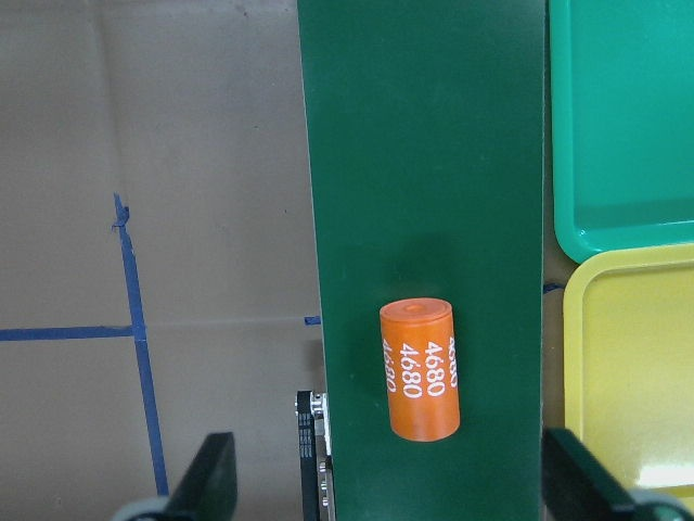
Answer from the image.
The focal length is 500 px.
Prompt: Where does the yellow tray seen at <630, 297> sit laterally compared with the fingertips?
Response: 21.3 centimetres to the right

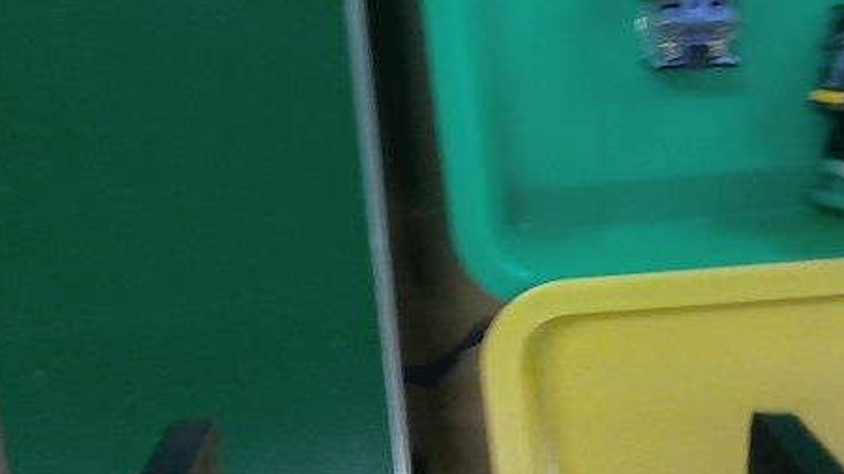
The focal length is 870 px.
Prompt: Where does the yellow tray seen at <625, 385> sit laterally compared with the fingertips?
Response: 7.7 centimetres to the right

